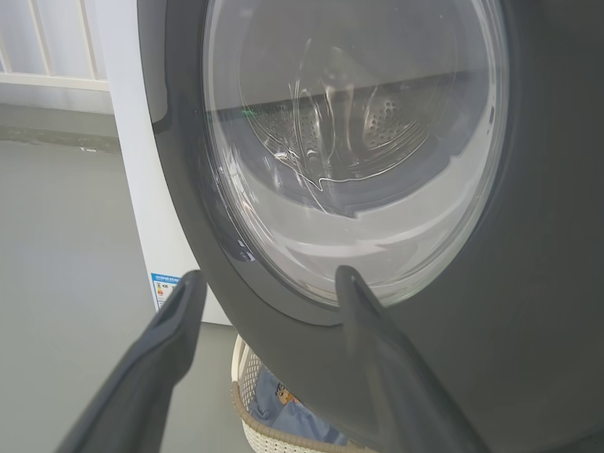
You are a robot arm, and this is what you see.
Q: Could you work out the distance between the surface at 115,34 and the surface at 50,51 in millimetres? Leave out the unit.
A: 1083
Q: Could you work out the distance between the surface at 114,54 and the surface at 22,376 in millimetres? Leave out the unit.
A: 525
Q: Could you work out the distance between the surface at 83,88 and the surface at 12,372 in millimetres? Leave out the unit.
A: 1070
